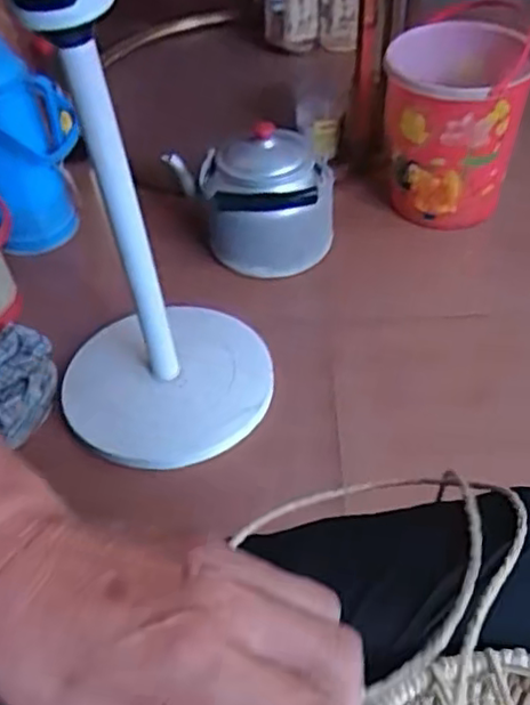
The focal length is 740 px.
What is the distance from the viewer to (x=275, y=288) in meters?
1.400

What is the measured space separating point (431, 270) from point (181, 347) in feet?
1.582

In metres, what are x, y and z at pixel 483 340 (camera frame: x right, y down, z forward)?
(0.326, -0.015, 1.095)

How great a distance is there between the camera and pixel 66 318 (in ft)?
4.397

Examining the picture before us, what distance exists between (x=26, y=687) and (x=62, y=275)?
1.166m

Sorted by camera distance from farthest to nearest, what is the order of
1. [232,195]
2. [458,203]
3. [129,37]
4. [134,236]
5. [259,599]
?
[129,37] > [458,203] > [232,195] > [134,236] > [259,599]

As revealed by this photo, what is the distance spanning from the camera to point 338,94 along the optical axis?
4.757 feet

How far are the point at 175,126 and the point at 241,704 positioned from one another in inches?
68.02

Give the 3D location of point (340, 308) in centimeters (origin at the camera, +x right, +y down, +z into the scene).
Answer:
(12.6, -6.8, 122.8)

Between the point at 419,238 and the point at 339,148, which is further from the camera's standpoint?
the point at 339,148

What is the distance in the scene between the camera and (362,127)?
56.53 inches

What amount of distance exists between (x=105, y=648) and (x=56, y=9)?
588mm

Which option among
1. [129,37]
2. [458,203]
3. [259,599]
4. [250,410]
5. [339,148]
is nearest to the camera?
[259,599]

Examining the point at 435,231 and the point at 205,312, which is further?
the point at 435,231

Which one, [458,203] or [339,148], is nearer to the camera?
[458,203]

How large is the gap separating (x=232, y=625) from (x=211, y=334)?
2.936 feet

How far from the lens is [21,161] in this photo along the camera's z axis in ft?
3.969

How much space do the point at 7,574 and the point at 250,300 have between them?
1.182 meters

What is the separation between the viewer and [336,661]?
0.251 m

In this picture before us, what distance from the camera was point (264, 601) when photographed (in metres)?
0.257

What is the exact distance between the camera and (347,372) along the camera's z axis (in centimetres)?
113.0

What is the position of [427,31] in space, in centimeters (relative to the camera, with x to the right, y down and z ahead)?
(27.6, -53.3, 130.1)

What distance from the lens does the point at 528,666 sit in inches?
12.40
